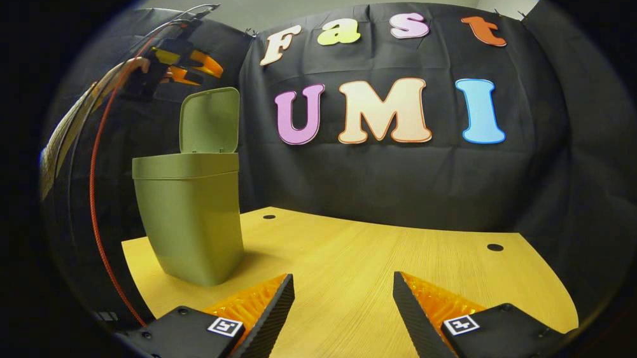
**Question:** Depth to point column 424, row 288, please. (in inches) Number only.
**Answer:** 3.9

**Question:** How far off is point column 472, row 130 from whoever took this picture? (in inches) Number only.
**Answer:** 21.1

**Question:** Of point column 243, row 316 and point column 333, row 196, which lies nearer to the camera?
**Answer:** point column 243, row 316

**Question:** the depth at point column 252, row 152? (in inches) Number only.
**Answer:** 43.6

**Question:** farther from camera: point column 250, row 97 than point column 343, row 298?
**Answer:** yes

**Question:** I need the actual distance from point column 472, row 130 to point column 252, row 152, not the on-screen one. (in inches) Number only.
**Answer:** 40.7

